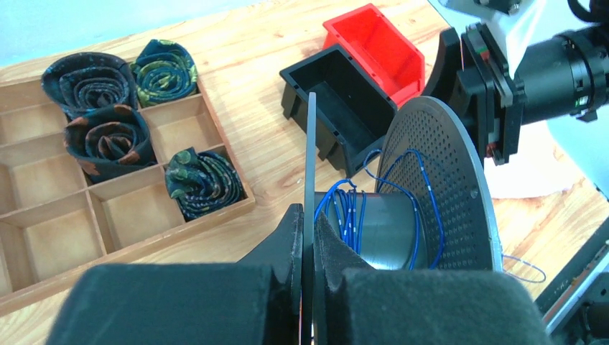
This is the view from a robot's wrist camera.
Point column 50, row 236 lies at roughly 36.4 cm from the camera.
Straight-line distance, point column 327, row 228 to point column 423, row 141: 8.2 cm.
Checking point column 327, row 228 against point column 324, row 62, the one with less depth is point column 327, row 228.
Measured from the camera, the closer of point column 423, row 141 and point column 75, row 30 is point column 423, row 141.
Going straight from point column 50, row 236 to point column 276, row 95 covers 36.2 cm.
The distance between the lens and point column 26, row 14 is 40.4 cm.
